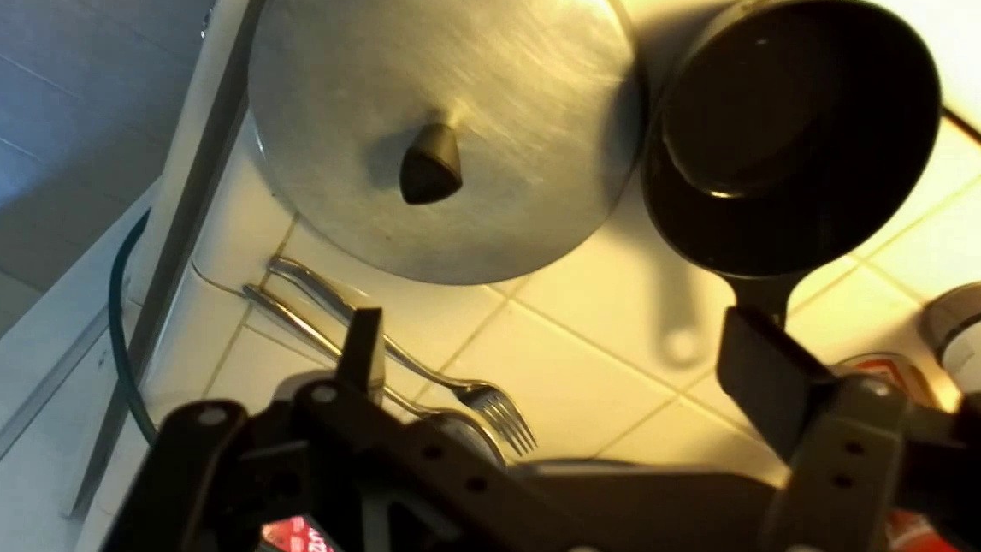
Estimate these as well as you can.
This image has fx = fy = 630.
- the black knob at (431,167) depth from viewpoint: 21.1 centimeters
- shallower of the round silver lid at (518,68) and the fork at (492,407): the round silver lid
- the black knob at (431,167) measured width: 2.0 centimeters
